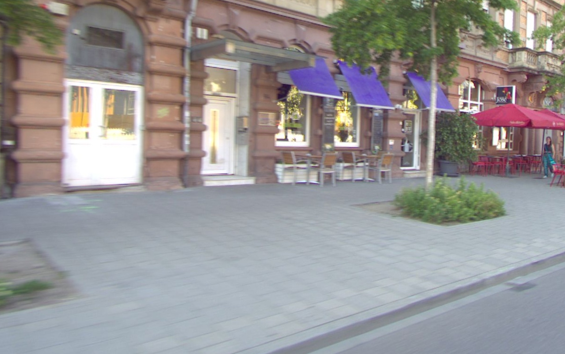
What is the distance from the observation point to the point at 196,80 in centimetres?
1109

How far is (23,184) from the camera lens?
29.0ft

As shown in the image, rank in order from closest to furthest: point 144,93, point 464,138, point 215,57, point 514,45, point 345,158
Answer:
point 144,93, point 215,57, point 345,158, point 464,138, point 514,45

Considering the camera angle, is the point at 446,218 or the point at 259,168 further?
the point at 259,168

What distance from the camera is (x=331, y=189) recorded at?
441 inches

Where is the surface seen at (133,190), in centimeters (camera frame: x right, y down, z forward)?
(-304, 26, 982)

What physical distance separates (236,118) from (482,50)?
11.4 m

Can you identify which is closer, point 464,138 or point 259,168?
point 259,168

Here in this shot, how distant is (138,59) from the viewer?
10219 mm

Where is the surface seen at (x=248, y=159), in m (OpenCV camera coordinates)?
(-0.91, -0.46, 12.54)

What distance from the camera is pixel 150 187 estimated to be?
33.8ft

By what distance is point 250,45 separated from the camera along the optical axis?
32.6 ft

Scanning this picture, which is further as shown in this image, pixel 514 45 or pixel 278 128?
pixel 514 45

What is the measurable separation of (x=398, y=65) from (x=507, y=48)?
8369 millimetres

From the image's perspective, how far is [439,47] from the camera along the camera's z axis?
8.91 meters

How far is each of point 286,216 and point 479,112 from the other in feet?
41.0

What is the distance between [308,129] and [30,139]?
24.0 ft

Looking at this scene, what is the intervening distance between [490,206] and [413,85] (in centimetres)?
841

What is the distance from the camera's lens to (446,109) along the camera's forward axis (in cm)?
1717

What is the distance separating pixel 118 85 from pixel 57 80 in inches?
50.9

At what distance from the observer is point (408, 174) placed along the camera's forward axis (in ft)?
51.5

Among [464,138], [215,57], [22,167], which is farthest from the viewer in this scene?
[464,138]

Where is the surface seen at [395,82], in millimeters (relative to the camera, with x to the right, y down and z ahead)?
(3788, -3020, 15207)
